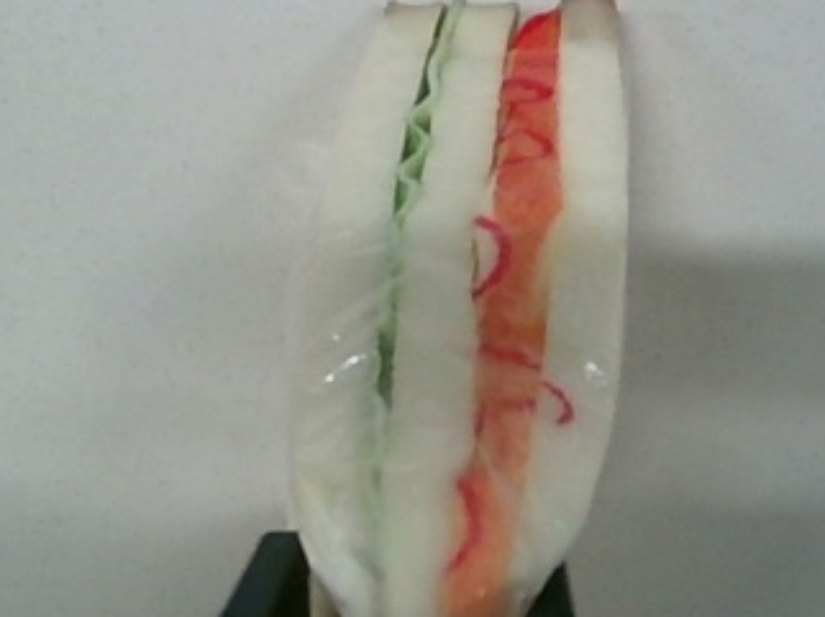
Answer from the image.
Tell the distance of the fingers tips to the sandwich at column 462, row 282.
2.2 in
